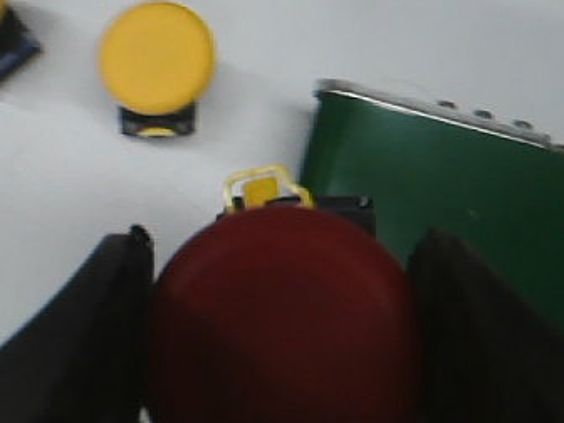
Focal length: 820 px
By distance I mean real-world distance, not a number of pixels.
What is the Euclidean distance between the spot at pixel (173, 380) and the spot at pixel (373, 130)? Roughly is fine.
0.18 meters

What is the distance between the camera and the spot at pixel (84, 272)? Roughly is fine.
0.11 meters

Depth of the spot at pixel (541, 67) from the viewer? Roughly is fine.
0.36 meters

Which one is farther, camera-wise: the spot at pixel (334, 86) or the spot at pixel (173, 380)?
The spot at pixel (334, 86)

